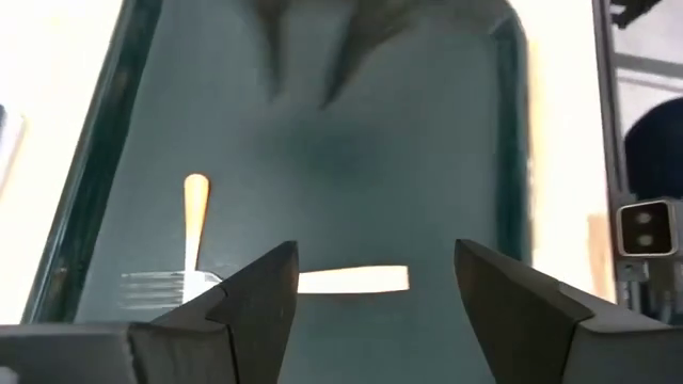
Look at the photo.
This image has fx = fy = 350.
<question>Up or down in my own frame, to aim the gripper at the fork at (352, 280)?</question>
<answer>Down</answer>
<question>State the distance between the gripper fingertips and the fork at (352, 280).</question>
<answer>Approximately 16.2 centimetres</answer>
